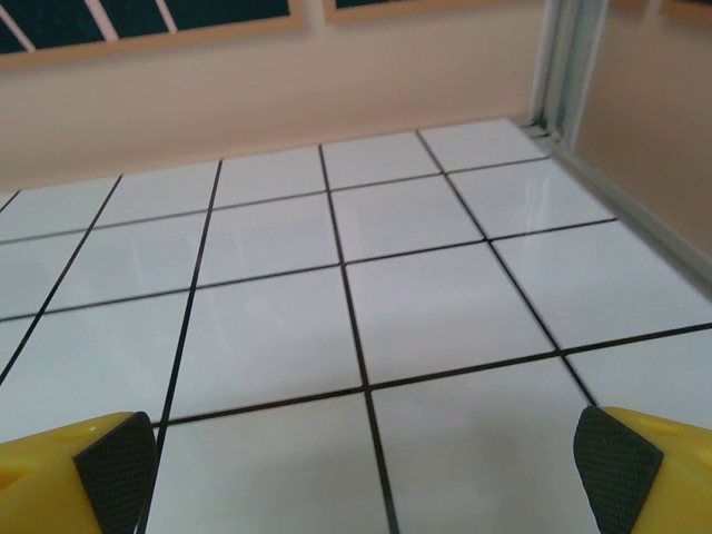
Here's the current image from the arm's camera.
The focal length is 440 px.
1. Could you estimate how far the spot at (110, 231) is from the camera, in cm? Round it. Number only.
36
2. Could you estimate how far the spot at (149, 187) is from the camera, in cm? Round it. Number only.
41
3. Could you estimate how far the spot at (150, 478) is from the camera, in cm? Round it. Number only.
9
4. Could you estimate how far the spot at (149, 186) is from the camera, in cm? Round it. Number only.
41
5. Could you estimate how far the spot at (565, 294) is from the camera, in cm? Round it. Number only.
26
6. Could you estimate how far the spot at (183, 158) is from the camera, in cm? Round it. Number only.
46
